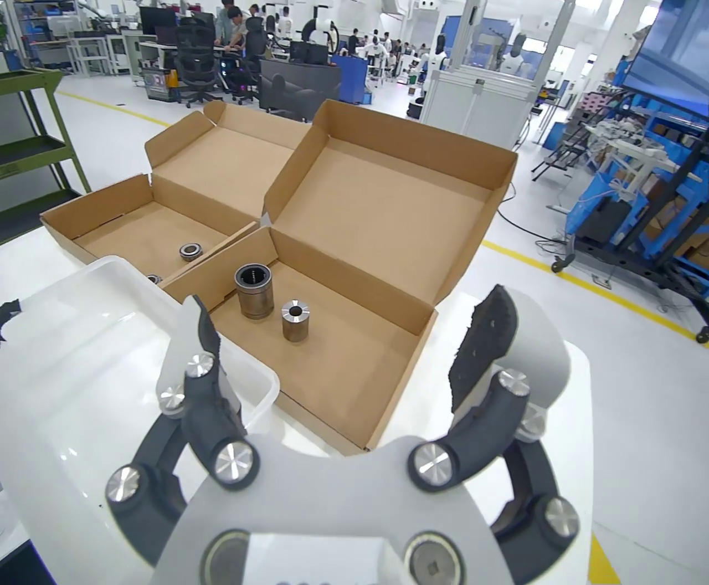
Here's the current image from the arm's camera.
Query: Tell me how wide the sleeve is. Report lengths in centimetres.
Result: roughly 4.7 cm
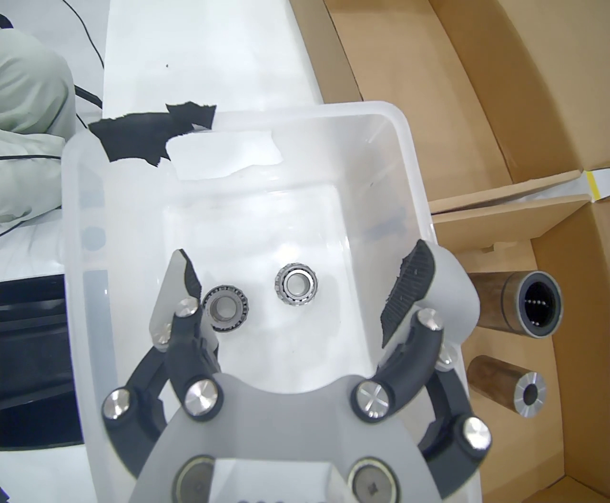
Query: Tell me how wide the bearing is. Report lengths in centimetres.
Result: roughly 3.7 cm
